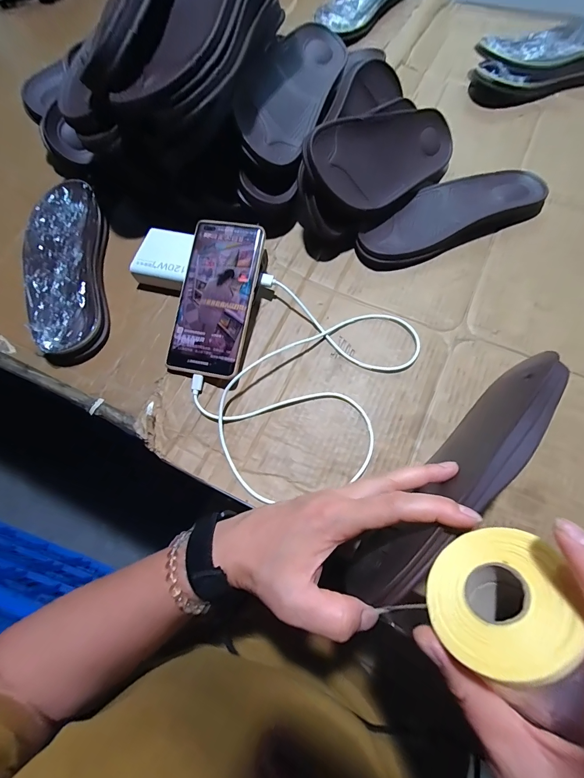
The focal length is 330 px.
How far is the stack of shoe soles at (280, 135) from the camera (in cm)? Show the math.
Opposite edges: (316, 23), (252, 220)
Physical size parallel to the image plane ≈ 26.3 cm
Size in the image = sqrt((316 - 252)^2 + (220 - 23)^2) = 207 px
Distance from the camera = focal length * physical size / size in the image = 330 * 26.3 / 207 = 41.9 cm
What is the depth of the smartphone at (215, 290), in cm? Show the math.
Opposite edges: (234, 223), (201, 376)
Physical size parallel to the image plane ≈ 16.4 cm
Size in the image = sqrt((234 - 201)^2 + (376 - 223)^2) = 157 px
Distance from the camera = focal length * physical size / size in the image = 330 * 16.4 / 157 = 34.5 cm
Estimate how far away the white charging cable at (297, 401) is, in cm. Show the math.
Opposite edges: (355, 316), (269, 504)
Physical size parallel to the image plane ≈ 21.1 cm
Size in the image = sqrt((355 - 269)^2 + (504 - 316)^2) = 207 px
Distance from the camera = focal length * physical size / size in the image = 330 * 21.1 / 207 = 33.6 cm
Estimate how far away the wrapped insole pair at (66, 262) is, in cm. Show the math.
Opposite edges: (64, 181), (67, 367)
Physical size parallel to the image plane ≈ 22.2 cm
Size in the image = sqrt((67 - 64)^2 + (367 - 181)^2) = 186 px
Distance from the camera = focal length * physical size / size in the image = 330 * 22.2 / 186 = 39.4 cm
